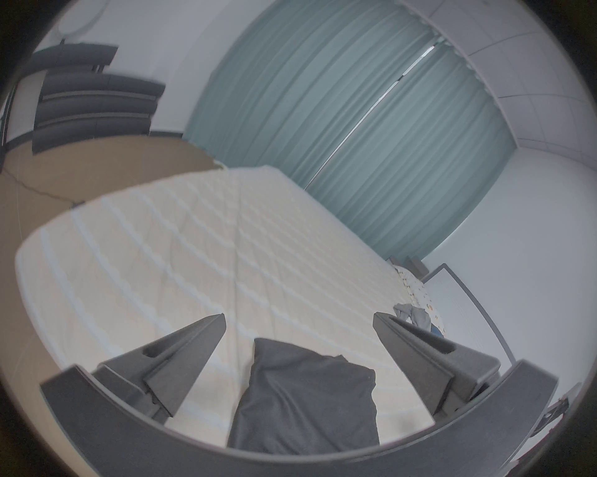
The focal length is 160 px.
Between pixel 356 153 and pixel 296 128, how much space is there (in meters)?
0.615

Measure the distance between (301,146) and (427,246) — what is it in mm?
1863

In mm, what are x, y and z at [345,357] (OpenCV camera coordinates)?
(119, 294, 333)

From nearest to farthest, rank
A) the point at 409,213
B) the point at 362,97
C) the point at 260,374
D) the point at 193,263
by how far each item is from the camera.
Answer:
1. the point at 260,374
2. the point at 193,263
3. the point at 362,97
4. the point at 409,213

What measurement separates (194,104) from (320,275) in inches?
86.14

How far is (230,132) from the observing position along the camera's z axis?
142.7cm

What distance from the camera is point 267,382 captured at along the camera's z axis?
7.37 inches

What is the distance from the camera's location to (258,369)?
0.192 m

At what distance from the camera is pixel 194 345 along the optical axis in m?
0.062

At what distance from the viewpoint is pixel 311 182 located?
1548mm

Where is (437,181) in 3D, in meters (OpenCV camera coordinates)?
(1.464, -0.597, 1.299)

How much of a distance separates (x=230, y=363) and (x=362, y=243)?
135.8 cm

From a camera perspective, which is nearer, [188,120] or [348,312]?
[348,312]

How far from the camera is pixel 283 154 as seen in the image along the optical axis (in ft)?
4.792

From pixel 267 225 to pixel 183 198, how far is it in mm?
271

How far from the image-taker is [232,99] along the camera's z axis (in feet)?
4.121

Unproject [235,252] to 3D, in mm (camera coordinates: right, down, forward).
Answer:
(-145, 33, 364)

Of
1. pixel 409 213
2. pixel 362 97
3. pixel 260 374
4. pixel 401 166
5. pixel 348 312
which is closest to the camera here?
pixel 260 374

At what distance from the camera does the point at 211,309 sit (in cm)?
23.7

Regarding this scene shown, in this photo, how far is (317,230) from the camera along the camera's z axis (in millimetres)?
822

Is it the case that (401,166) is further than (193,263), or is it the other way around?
(401,166)

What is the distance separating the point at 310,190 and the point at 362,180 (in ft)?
1.720

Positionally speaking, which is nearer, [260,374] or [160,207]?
[260,374]
